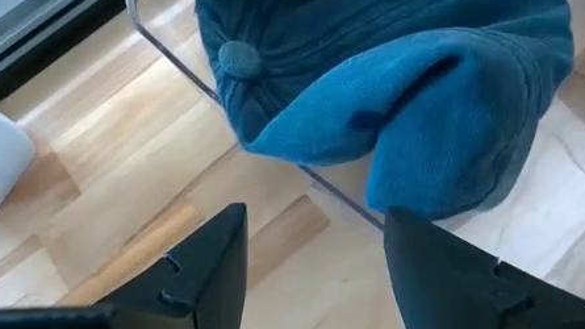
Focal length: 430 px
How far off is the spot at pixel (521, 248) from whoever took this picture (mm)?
221 millimetres.
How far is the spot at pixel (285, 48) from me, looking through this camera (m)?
0.164 metres.
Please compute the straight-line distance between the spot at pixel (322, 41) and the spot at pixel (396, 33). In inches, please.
1.1 inches.
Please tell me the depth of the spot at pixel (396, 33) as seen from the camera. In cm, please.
15.6 centimetres.
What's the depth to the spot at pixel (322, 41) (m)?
0.163 metres.
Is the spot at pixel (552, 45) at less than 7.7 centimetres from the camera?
No.
